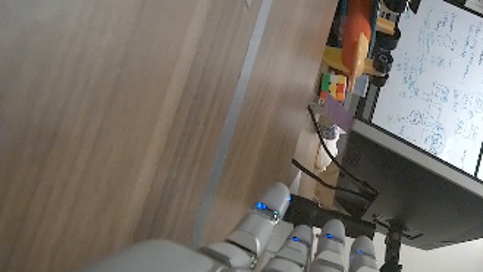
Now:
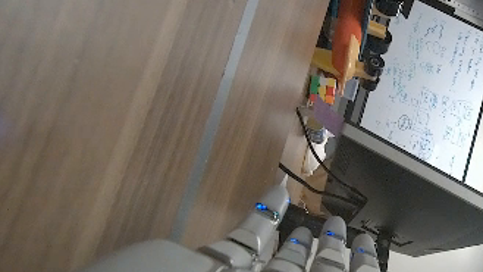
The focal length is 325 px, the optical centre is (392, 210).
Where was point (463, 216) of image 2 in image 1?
[474, 210]
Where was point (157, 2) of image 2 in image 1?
[183, 14]
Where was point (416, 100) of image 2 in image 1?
[427, 95]
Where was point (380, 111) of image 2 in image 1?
[391, 106]
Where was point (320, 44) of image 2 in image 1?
[330, 43]
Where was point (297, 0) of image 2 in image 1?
[307, 2]
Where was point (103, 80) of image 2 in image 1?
[139, 85]
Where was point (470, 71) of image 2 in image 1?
[481, 63]
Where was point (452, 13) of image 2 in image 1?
[463, 6]
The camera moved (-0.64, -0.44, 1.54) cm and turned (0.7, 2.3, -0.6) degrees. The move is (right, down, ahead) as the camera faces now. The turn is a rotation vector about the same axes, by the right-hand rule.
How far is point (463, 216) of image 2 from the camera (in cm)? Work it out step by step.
Same point in image 1: (474, 210)
Lens distortion: small
Without the rotation = (474, 210) rotated by (-0.7, -2.3, 0.6) degrees = (460, 215)
Shift in x = 460 - 463 = -3 px, too small to triangulate
Depth ≈ 60.9 cm
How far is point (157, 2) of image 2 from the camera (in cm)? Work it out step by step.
Same point in image 1: (183, 14)
Lens distortion: small, but non-square pixels can throw off triangulation
Depth ≈ 14.4 cm
